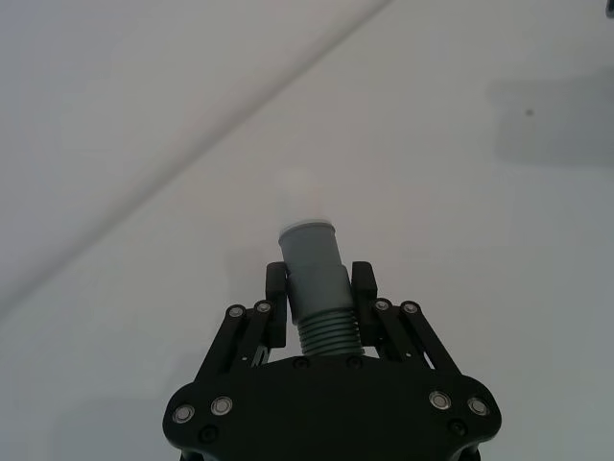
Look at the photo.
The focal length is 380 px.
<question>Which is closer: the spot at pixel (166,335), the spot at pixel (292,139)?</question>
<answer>spot at pixel (166,335)</answer>
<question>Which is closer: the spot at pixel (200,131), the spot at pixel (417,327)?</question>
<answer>spot at pixel (417,327)</answer>
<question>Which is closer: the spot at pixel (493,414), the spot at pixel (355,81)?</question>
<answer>spot at pixel (493,414)</answer>
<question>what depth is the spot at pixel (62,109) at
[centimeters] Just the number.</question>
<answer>26.9</answer>
